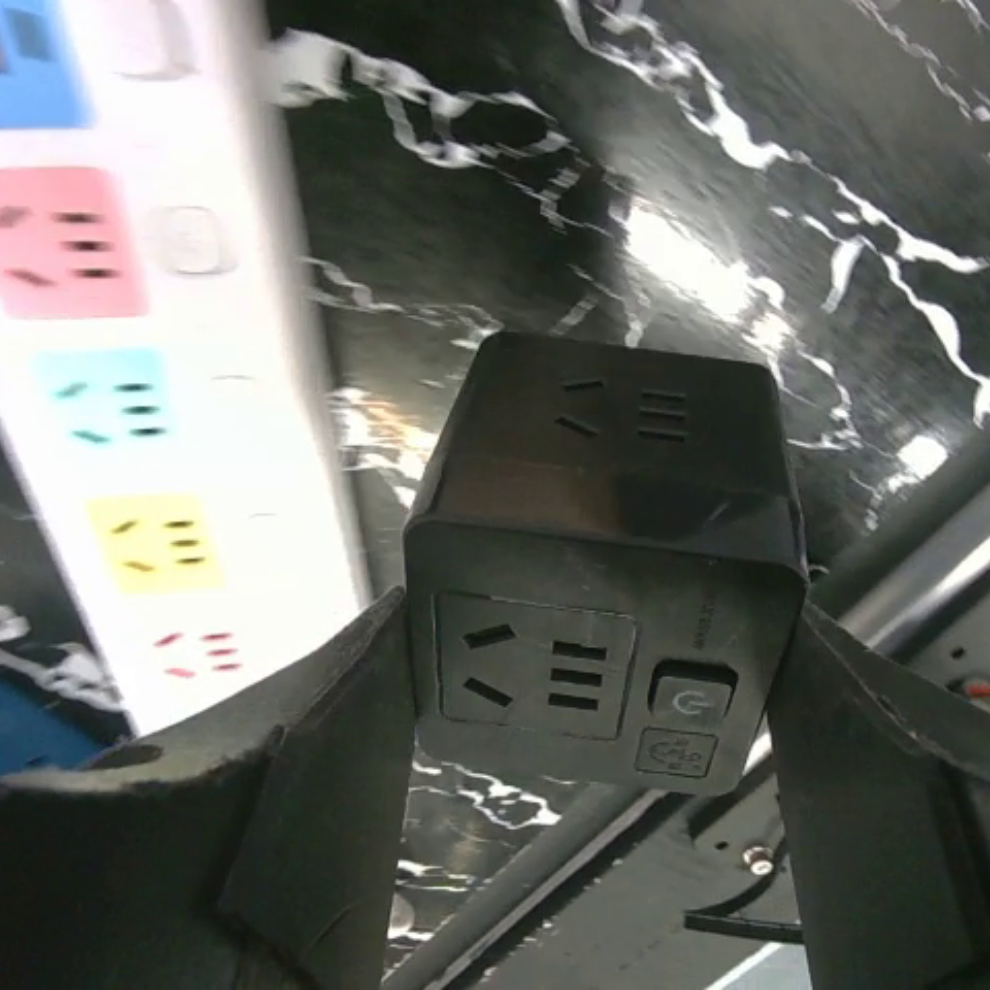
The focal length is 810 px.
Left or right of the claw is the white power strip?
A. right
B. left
B

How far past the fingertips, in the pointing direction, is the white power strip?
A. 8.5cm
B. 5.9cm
A

